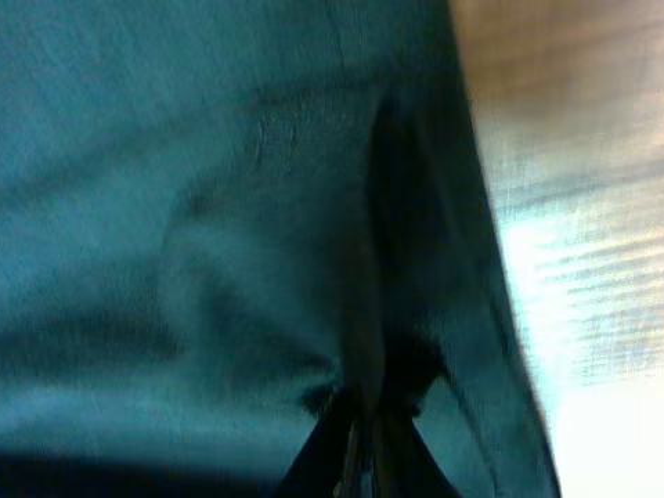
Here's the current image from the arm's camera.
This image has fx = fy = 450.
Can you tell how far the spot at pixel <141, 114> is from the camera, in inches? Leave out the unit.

3.5

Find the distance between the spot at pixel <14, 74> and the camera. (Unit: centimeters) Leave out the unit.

8.9

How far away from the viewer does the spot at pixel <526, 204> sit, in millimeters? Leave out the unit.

87

